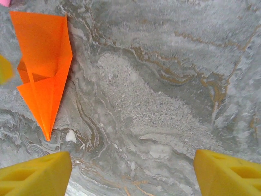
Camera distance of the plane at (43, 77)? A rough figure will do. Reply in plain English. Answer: 25 centimetres or so.
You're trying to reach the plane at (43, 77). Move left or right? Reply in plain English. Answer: Left, that's it.
